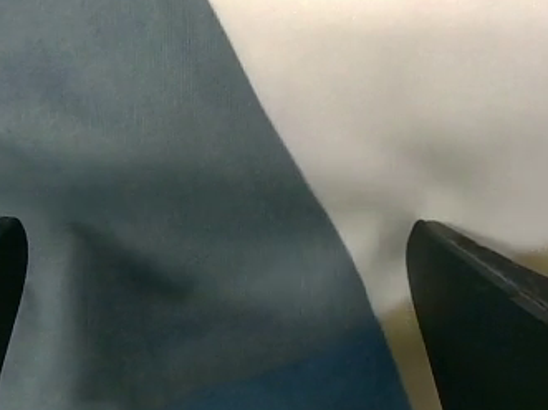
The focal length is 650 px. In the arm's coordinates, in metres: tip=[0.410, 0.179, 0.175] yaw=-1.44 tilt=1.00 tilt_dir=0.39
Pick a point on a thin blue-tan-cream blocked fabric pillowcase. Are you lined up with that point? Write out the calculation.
Thin blue-tan-cream blocked fabric pillowcase: at (214, 12)
Spot straight below the gripper: (216, 222)
Gap right in the picture ≈ 0.000 m
Gap up in the picture ≈ 0.049 m
Picture right, in the arm's axes = (cos(yaw), sin(yaw)) = (cos(-1.44), sin(-1.44)) = (0.130, -0.991)
Picture up, in the arm's axes = (-sin(yaw), cos(yaw)) = (0.991, 0.130)
Move = gap right × picture right + gap up × picture up = 0.000 × (0.130, -0.991) + 0.049 × (0.991, 0.130) = (0.049, 0.006) m
Goal = tip + move = (0.410, 0.179) + (0.049, 0.006) = (0.459, 0.185) m
Distance to move = √(0.049² + 0.006²) = 0.049 m
Lined up (within 0.02 m)? 0.049 ≥ 0.02, so no
